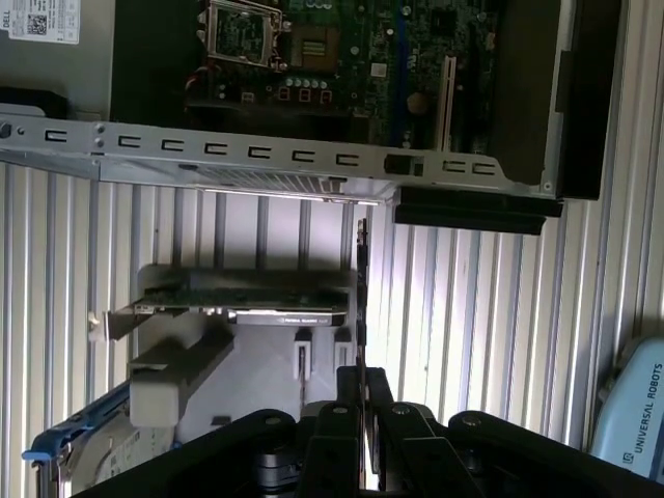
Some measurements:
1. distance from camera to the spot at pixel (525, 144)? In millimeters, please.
251 millimeters
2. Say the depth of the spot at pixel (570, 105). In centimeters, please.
20.7 centimeters
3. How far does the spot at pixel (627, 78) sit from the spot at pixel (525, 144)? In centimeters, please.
21.0 centimeters
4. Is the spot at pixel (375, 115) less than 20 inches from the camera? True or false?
true
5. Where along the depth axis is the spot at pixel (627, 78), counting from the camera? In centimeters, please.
36.8 centimeters
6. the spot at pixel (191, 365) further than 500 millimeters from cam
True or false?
false
